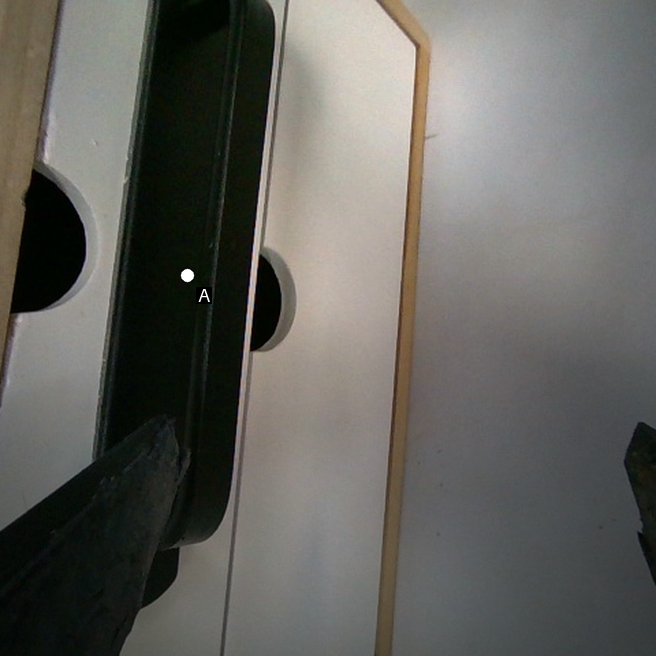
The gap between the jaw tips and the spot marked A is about 7.7 cm.
